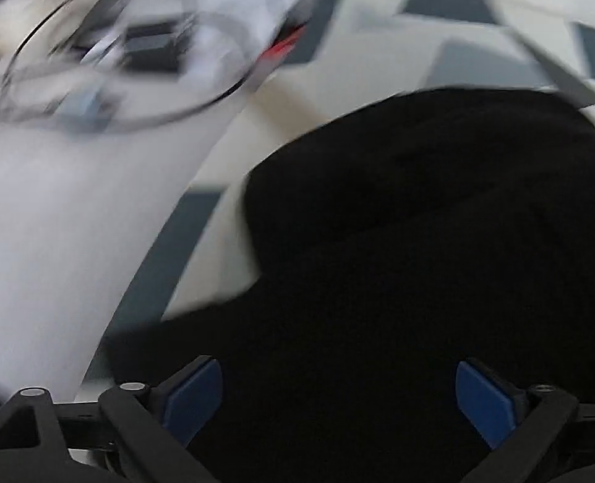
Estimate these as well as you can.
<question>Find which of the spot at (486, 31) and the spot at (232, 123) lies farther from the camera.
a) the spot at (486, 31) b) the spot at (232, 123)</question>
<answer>a</answer>
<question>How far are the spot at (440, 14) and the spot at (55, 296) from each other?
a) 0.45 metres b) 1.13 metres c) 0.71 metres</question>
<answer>a</answer>
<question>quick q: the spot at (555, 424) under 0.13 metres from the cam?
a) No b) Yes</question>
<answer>b</answer>
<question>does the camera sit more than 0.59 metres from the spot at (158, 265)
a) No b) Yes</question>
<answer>a</answer>
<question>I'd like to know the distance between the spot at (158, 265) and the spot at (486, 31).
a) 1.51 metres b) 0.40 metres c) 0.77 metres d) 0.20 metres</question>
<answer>b</answer>
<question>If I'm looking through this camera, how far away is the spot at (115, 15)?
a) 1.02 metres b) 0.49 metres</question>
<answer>b</answer>
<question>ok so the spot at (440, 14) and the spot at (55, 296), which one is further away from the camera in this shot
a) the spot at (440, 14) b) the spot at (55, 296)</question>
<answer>a</answer>
